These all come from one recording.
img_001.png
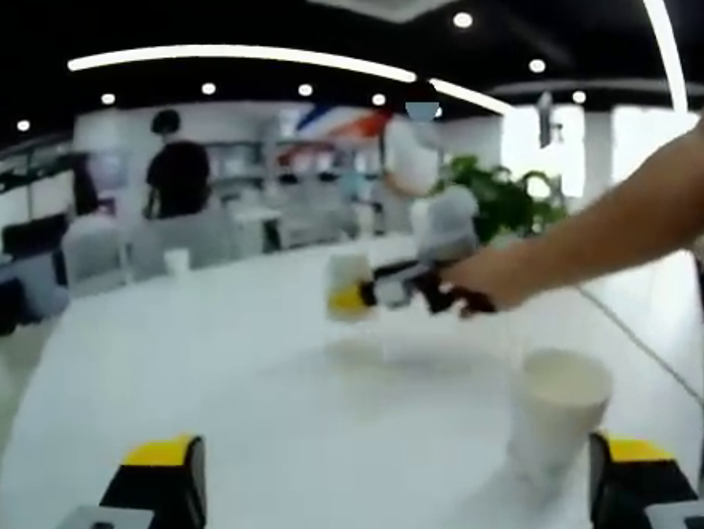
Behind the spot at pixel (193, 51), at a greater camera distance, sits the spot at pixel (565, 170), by 206 cm.
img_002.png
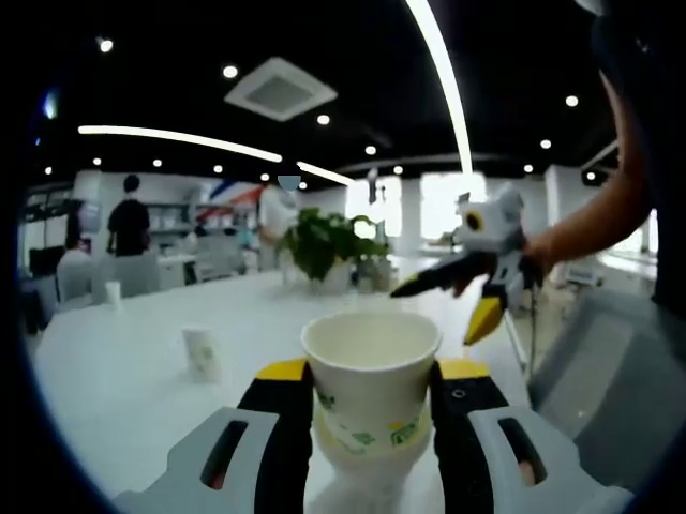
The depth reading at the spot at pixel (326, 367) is 9 cm.
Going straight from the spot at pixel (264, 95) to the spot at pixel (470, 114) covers 290 cm.
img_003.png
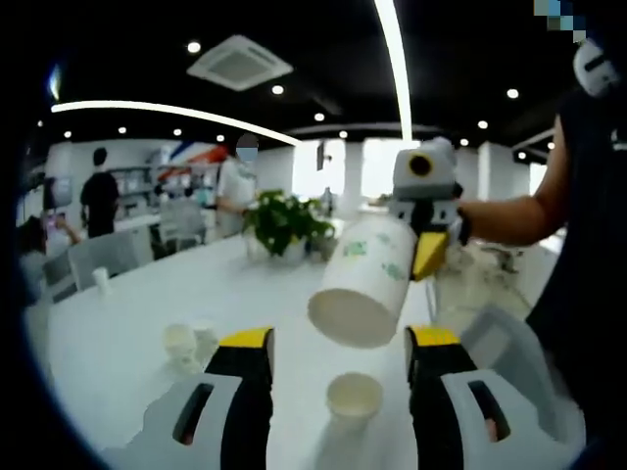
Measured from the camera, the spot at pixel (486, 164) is 387 cm away.
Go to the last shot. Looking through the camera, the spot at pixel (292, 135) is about 544 cm away.
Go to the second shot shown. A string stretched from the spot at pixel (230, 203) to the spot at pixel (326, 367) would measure 602 cm.
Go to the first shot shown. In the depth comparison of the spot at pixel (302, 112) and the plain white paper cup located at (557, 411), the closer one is the plain white paper cup located at (557, 411).
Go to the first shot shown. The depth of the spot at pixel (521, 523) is 17 cm.
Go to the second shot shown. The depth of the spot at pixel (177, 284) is 195 cm.
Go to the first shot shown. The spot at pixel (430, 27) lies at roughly 318 cm from the camera.
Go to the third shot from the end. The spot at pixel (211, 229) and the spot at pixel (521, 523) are 132 cm apart.
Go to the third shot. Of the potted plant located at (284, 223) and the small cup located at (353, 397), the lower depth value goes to the small cup.
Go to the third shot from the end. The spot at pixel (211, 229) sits 125 cm from the camera.
